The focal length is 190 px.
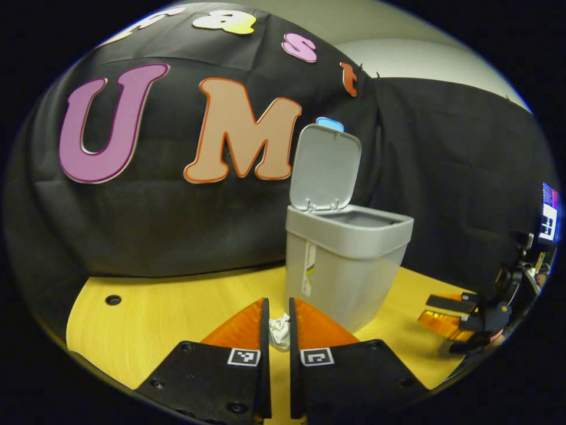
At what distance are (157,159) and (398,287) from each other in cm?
77.8

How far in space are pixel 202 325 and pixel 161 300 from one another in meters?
0.148

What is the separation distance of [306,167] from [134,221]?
0.405 m

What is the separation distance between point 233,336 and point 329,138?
1.214 ft

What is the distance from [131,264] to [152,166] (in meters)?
0.296

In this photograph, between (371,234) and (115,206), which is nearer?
(371,234)

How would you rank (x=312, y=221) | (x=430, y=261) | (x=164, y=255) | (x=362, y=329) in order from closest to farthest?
(x=312, y=221)
(x=362, y=329)
(x=164, y=255)
(x=430, y=261)

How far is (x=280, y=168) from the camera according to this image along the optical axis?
520 mm

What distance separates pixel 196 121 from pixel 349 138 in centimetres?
33.4

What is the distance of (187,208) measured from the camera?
1.326 feet

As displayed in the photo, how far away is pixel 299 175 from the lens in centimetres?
34.8

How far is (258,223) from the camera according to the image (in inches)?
20.85

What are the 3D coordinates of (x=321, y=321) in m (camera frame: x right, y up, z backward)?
(0.024, -0.074, -0.094)

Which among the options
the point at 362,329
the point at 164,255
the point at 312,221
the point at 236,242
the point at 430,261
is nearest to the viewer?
the point at 312,221

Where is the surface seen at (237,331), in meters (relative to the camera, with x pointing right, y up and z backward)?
(-0.024, -0.072, -0.080)

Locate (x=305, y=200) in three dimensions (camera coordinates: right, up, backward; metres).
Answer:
(0.044, 0.026, -0.373)

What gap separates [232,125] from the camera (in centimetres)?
40.1

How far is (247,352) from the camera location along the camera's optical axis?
58 mm

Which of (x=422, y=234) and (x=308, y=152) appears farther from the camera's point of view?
(x=422, y=234)

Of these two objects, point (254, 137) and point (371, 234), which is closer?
point (371, 234)

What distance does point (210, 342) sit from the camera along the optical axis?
0.217 ft

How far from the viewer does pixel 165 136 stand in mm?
315

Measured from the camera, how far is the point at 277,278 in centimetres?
54.9
